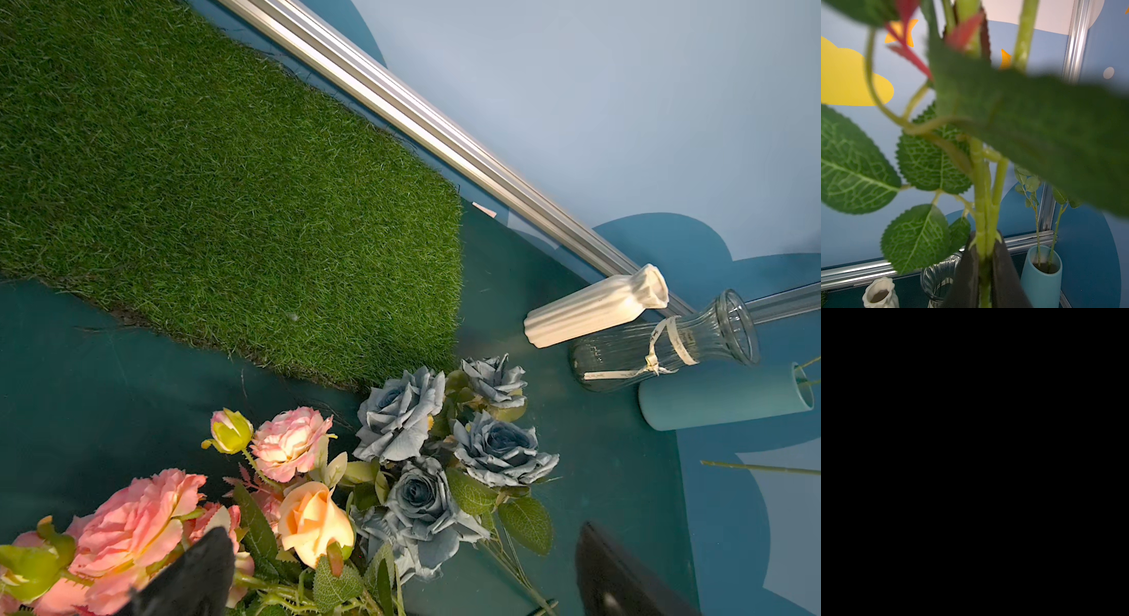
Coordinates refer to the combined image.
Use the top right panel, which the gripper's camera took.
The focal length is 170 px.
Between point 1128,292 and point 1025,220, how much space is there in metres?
0.281

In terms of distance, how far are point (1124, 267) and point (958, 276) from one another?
0.475 m

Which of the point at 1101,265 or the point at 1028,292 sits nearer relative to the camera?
the point at 1028,292

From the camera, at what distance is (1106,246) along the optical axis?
0.403m

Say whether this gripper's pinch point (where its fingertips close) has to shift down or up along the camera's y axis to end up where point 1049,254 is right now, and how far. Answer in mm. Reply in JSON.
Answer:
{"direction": "down", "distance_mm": 174}

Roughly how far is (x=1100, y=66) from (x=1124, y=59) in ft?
0.176

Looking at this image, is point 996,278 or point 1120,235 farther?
point 1120,235

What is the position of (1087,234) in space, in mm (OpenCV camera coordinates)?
(294, 194, 446)

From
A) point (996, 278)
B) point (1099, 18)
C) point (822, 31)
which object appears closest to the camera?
point (996, 278)

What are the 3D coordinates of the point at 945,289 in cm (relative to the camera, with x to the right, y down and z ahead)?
(-6.2, 26.4, 37.5)

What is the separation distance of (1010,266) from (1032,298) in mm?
380

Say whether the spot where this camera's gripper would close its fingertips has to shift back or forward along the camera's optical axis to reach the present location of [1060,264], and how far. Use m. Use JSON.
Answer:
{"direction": "forward", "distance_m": 0.278}

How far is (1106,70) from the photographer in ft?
1.291

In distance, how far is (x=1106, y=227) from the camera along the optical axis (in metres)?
0.401

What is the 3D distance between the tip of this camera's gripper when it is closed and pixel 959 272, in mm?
25

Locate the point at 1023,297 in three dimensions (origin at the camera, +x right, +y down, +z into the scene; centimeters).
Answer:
(1.7, 4.7, 6.1)

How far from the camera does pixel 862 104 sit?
40.3 cm

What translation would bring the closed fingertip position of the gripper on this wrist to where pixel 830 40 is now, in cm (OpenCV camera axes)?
(-30.2, -26.5, 26.0)

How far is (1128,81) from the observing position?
1.153 feet

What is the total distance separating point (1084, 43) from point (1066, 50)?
0.147ft

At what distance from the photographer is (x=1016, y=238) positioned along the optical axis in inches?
23.49

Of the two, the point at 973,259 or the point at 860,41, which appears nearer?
the point at 973,259

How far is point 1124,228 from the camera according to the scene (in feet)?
1.198

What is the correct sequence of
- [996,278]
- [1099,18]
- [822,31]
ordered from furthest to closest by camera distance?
[1099,18], [822,31], [996,278]

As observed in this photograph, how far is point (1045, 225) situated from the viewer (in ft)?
1.918

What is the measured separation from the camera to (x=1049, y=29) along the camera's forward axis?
442 mm

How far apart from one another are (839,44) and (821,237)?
1.494 feet
